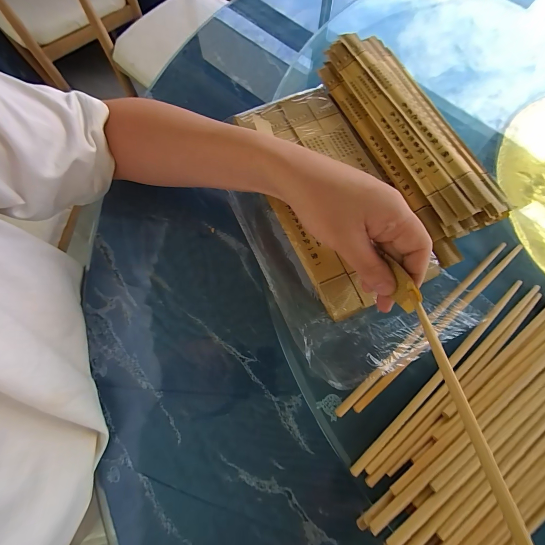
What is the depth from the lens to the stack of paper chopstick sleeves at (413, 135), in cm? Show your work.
Edges: (345, 33), (474, 230)
Actual span across the view: about 27.5 cm
Span in the image = sqrt((474 - 345)^2 + (230 - 33)^2) = 235 px
Focal length: about 270 px
Depth = focal length * actual span / span in the image = 270 * 27.5 / 235 = 31.6 cm
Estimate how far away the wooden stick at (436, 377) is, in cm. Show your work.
Edges: (521, 284), (353, 475)
Actual span across the view: about 24.6 cm
Span in the image = sqrt((521 - 353)^2 + (475 - 284)^2) = 254 px
Depth = focal length * actual span / span in the image = 270 * 24.6 / 254 = 26.1 cm
